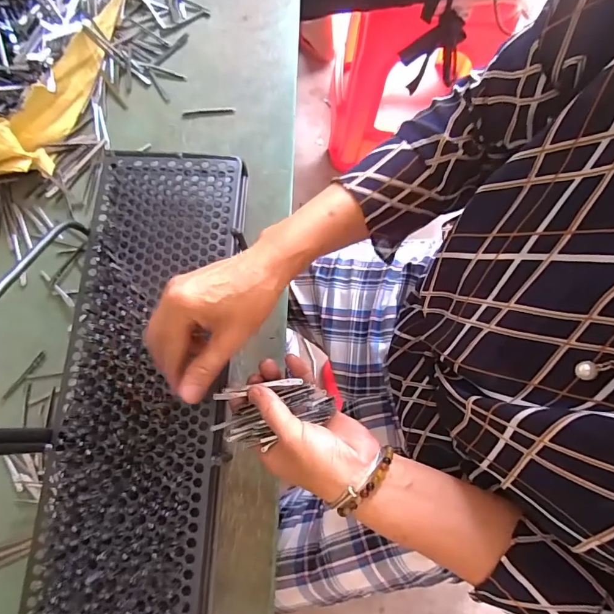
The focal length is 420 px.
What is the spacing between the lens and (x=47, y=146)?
51.9 centimetres

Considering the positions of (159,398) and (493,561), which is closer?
(493,561)

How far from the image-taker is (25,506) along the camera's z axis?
41.2 centimetres

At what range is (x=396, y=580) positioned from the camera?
1.502 ft

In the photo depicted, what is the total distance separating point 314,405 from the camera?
34.5 centimetres

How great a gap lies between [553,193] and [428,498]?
21.7cm

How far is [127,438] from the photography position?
0.352 metres

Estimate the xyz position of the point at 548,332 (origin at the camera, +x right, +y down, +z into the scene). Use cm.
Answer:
(14.1, 1.6, 24.2)

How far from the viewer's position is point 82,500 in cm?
33.4

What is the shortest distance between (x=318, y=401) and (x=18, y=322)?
0.359m

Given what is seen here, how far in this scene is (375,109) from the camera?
3.395 ft

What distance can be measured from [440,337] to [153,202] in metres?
0.305

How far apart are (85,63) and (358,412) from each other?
555mm

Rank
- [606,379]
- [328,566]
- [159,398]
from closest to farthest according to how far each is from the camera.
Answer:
1. [606,379]
2. [159,398]
3. [328,566]

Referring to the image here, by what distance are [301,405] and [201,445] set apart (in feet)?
0.316

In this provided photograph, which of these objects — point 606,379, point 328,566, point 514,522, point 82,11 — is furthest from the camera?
point 82,11

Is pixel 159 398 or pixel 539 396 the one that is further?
pixel 159 398

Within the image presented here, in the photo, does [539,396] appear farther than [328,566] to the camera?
No

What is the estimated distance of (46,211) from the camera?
50.7 centimetres

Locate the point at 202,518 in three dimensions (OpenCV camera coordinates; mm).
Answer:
(-89, 181, 343)

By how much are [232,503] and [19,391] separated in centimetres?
26.1

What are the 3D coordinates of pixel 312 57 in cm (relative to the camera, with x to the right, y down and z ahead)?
(1.7, -79.1, 137.4)

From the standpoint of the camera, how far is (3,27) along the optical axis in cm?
53.7
